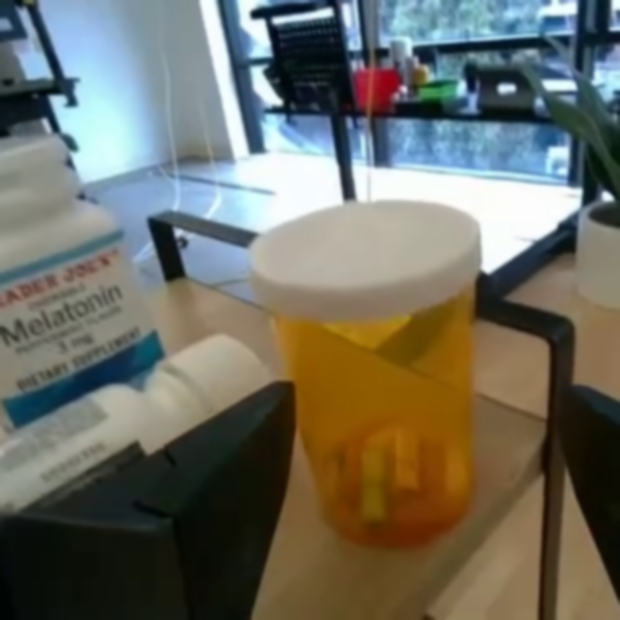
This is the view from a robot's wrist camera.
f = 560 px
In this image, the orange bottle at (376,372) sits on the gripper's left.
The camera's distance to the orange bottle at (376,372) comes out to 110 millimeters.
